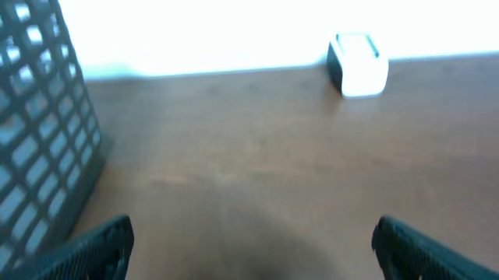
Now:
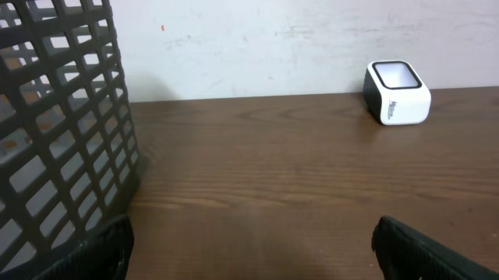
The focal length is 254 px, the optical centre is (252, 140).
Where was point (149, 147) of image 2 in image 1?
[113, 127]
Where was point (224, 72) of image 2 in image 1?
[189, 46]
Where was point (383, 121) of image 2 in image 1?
[344, 93]
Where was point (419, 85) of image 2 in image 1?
[378, 56]
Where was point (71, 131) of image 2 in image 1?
[18, 115]
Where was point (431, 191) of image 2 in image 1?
[383, 157]
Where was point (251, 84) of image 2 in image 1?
[217, 58]
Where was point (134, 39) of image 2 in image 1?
[87, 11]
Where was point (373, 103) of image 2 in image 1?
[335, 75]
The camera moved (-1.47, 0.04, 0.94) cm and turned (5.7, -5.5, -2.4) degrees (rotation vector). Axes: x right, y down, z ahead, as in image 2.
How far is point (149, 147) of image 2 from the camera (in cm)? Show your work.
Match in image 1: (113, 127)
Lens distortion: small
Corrected for the turn = (113, 127) rotated by (-5.7, 5.5, 2.4) degrees = (143, 147)
Disparity in x = 143 - 149 = -6 px, too small to triangulate
Estimated depth ~ 44.5 cm
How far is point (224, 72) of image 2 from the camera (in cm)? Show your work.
Match in image 1: (189, 46)
Lens distortion: small
Corrected for the turn = (189, 46) rotated by (-5.7, 5.5, 2.4) degrees = (219, 73)
Disparity in x = 219 - 224 = -5 px, too small to triangulate
Estimated depth ~ 57.4 cm
